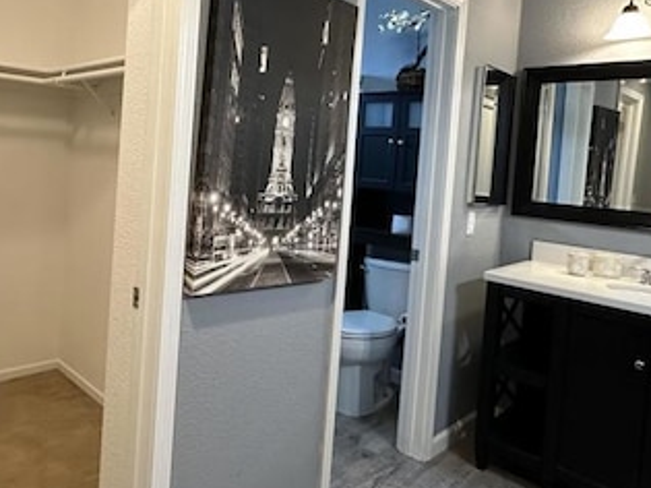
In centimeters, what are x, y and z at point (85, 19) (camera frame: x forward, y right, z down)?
(266, -135, -126)

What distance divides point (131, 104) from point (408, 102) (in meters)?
2.43

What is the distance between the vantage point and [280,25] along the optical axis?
150 cm

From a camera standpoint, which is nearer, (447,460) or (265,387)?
(265,387)

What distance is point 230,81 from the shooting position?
1396mm

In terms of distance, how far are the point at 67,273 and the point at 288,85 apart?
85.3 inches

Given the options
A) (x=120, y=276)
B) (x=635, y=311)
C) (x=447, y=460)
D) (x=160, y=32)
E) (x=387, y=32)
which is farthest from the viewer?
(x=387, y=32)

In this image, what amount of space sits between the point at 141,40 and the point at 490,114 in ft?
6.21

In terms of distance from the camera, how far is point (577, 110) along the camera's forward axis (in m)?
2.90

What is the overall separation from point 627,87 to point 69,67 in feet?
9.03

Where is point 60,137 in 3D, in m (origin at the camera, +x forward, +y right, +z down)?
(2.88, -1.58, -0.63)

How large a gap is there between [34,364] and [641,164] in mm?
3351

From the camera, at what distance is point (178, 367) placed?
1.46 m

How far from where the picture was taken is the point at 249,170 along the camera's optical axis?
1515 mm

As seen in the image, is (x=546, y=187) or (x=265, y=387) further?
(x=546, y=187)

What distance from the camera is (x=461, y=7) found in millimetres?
2438

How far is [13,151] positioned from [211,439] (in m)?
2.08

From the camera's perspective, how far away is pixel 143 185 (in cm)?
139

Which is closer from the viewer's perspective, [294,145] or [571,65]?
[294,145]

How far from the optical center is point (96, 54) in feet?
8.55

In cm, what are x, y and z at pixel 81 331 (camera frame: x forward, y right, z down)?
(294, -142, 50)

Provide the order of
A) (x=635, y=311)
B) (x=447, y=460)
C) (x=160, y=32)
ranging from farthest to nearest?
1. (x=447, y=460)
2. (x=635, y=311)
3. (x=160, y=32)

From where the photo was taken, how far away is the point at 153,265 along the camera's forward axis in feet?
4.49
